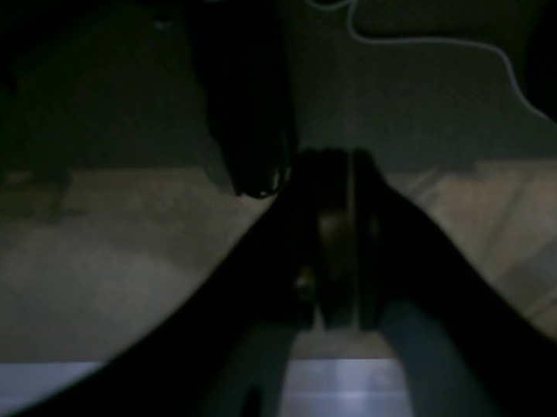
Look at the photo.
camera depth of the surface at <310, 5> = 54 centimeters
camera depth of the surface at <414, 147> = 65 centimeters
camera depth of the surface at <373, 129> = 64 centimeters
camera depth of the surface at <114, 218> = 82 centimeters
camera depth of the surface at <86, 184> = 78 centimeters
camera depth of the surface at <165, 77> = 64 centimeters
